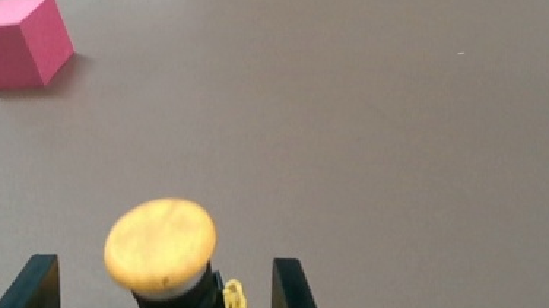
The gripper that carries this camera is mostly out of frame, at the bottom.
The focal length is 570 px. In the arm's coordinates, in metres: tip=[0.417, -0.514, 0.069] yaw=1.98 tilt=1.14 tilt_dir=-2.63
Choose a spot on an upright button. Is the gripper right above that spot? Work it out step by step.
Upright button: pixel (171, 291)
Going straight down, the gripper lands: below the image
Gap right in the image: about 0.000 m
Gap up in the image: about 0.009 m
Image right, in the arm's axes = (cos(yaw), sin(yaw)) = (cos(1.98), sin(1.98)) = (-0.398, 0.917)
Image up, in the arm's axes = (-sin(yaw), cos(yaw)) = (-0.917, -0.398)
Move = gap right * image right + gap up * image up = 0.000 * (-0.398, 0.917) + 0.009 * (-0.917, -0.398) = (-0.008, -0.004) m
Goal = tip + move = (0.417, -0.514) + (-0.008, -0.004) = (0.409, -0.518) m
Length of the move = sqrt((-0.008)^2 + (-0.004)^2) = 0.009 m
Lined up (within 0.02 m)? 0.009 < 0.02, so yes
